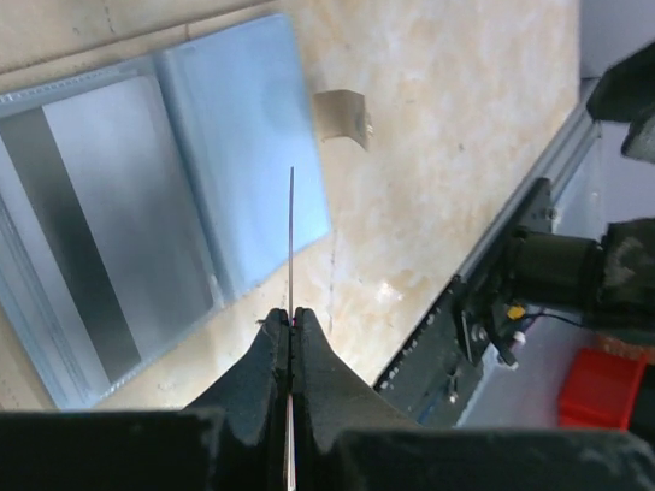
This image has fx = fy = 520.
Euclidean the surface at (335,199)–the surface at (586,372) (inches): 24
which nearer the surface at (602,185) or the surface at (123,240): surface at (123,240)
farther target (the surface at (335,199), the surface at (11,384)): surface at (335,199)
